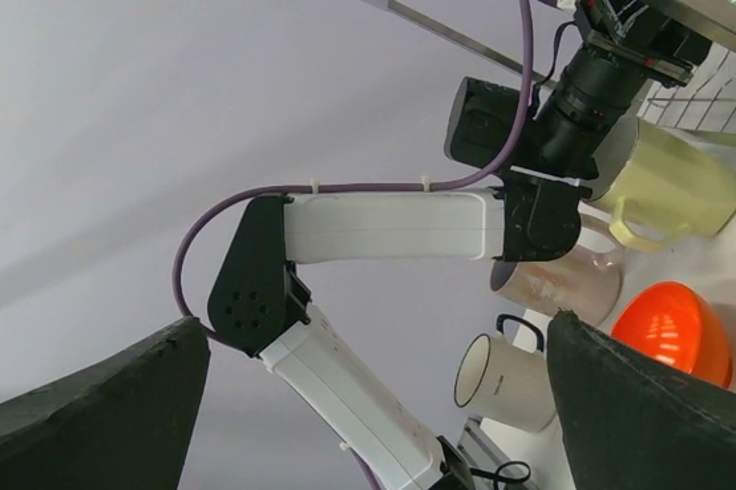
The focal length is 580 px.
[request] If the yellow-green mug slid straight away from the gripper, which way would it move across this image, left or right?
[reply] right
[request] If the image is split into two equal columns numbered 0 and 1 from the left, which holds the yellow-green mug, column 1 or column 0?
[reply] column 1
